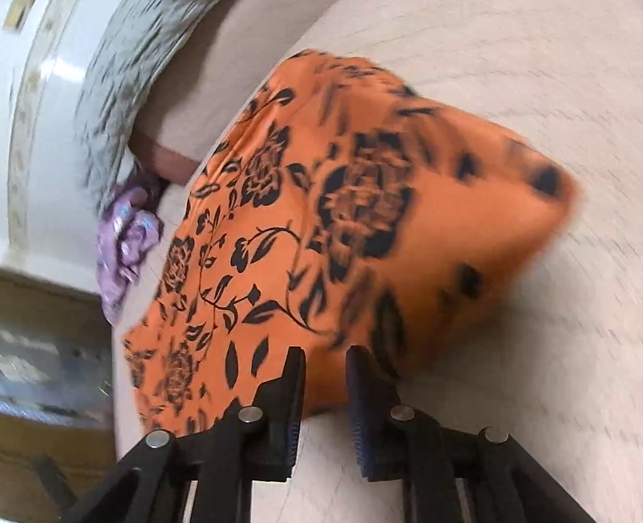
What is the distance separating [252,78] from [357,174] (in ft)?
1.360

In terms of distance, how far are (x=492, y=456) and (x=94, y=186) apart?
2.235ft

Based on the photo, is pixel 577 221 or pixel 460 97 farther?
pixel 460 97

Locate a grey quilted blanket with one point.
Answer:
(156, 21)

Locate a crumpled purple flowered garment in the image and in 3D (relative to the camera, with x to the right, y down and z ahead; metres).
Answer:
(127,241), at (-0.400, -0.046, 0.546)

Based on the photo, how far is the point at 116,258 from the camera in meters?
0.555

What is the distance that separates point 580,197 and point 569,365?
69 mm

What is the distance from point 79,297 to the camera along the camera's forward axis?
104.2 cm

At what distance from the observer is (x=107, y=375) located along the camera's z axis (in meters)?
0.975

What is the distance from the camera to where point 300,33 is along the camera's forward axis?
0.387m

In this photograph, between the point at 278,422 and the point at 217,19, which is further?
the point at 217,19

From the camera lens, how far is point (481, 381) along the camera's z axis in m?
0.106

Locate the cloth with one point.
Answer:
(341, 247)

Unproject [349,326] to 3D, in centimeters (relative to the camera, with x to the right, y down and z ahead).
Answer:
(1.2, 2.7, 12.5)

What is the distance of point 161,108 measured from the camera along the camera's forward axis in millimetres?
448

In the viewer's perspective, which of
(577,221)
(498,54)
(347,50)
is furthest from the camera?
(347,50)

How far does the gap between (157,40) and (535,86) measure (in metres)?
0.470

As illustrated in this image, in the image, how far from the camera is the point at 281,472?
0.203 feet

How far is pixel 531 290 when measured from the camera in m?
0.102

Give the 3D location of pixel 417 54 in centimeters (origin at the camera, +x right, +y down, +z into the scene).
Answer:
(7.2, -15.7, 18.5)
